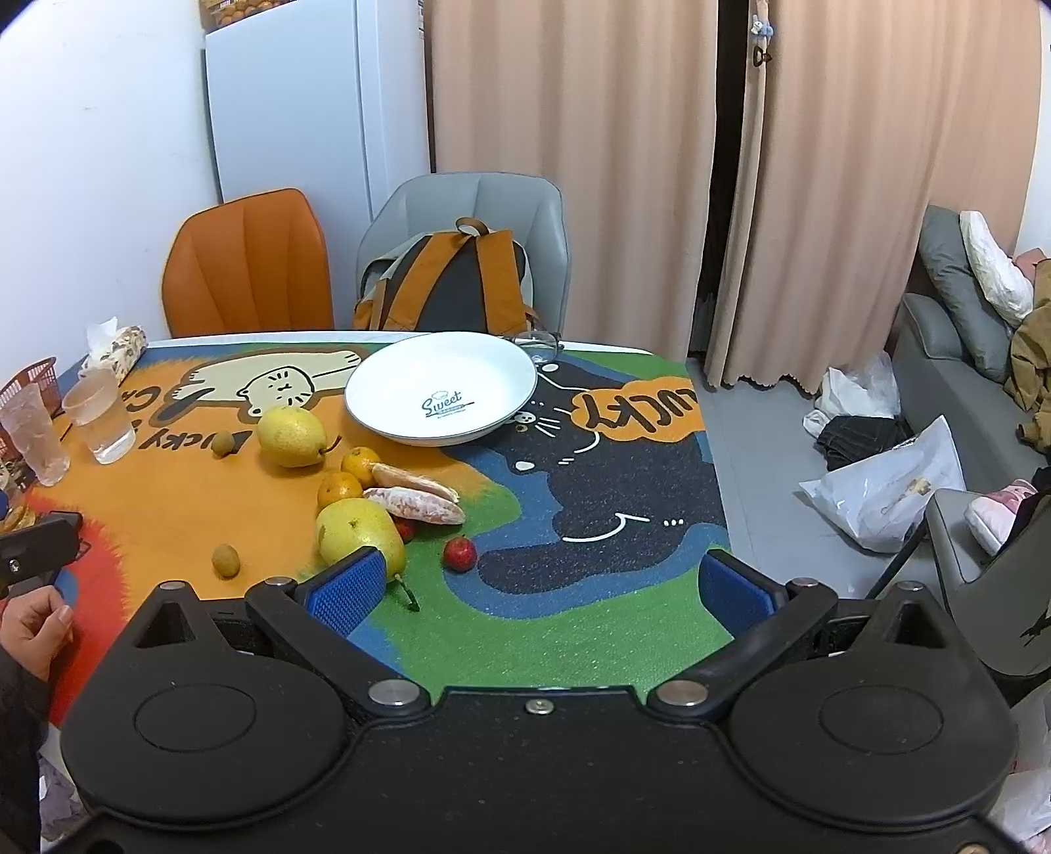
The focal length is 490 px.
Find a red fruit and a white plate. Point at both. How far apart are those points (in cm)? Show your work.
Red fruit: at (458, 552), depth ≈ 36.6 cm
White plate: at (442, 387), depth ≈ 56.0 cm
Offset across the image ≈ 15.4 cm
Depth offset = 56.0 - 36.6 = 19.4 cm
Straight-line distance = sqrt(offset across the image^2 + depth offset^2) = sqrt(15.4^2 + 19.4^2) = 24.8 cm
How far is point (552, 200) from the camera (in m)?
0.897
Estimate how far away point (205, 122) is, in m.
0.948
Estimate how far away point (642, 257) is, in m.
1.625
